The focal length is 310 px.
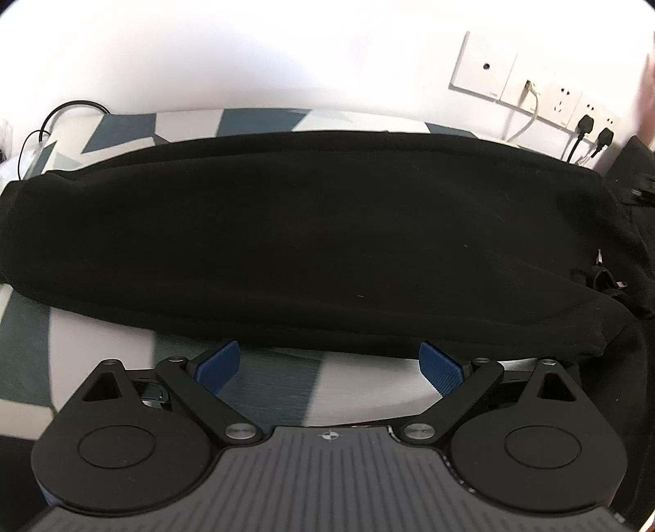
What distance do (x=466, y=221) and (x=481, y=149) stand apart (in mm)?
108

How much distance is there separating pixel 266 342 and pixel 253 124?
25.4cm

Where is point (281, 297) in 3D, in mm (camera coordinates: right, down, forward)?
(-28, 17, 176)

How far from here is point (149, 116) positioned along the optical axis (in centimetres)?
30.5

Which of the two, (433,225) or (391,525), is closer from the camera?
(391,525)

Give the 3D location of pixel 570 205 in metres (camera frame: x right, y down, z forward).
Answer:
(0.269, -0.070, 0.254)

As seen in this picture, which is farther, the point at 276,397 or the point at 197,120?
the point at 197,120

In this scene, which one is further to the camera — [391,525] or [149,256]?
[149,256]

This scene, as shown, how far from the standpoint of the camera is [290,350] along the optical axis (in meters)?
0.169

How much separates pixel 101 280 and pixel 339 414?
0.176 meters

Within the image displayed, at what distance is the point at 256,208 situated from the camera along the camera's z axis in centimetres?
21.2

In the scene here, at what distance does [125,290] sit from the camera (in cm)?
16.3

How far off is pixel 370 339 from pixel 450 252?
93 mm

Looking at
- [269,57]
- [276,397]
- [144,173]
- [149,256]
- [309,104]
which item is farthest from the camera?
[309,104]

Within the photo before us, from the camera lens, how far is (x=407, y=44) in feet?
0.943

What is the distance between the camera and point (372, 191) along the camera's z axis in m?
0.231

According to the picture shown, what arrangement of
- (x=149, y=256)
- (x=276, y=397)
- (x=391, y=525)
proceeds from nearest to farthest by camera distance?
1. (x=391, y=525)
2. (x=276, y=397)
3. (x=149, y=256)

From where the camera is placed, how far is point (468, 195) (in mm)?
242

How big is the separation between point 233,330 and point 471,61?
416 mm

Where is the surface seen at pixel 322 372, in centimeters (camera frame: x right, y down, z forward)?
(-0.4, 5.8, 16.4)

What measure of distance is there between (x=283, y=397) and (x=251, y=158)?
7.23 inches

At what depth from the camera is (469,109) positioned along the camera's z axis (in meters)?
0.361

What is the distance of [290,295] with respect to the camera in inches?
7.08
